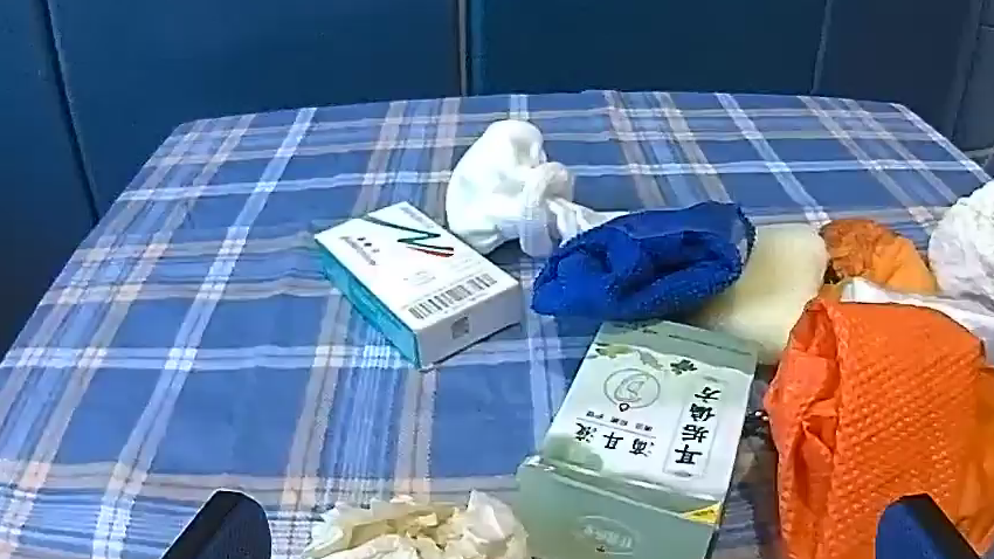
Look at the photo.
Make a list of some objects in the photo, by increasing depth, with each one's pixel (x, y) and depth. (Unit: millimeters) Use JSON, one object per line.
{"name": "blue cloth", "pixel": [660, 263], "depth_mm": 257}
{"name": "yellow sponge", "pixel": [787, 263], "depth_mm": 286}
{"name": "crumpled white plastic bag", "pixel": [504, 187], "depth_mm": 307}

